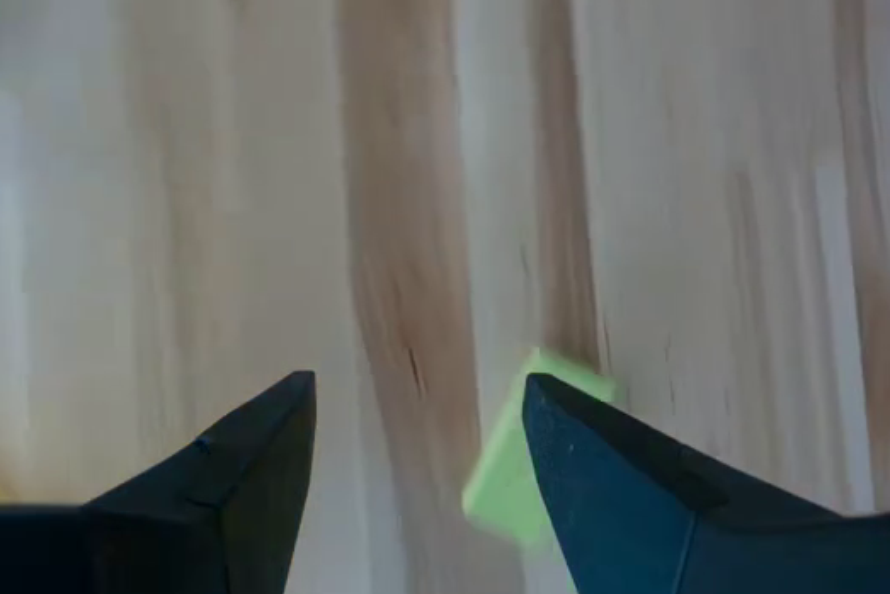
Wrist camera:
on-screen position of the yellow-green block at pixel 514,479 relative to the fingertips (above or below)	below
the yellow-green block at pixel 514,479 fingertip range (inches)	4.2
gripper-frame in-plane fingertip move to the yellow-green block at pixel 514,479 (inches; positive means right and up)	(1.5, -2.8)
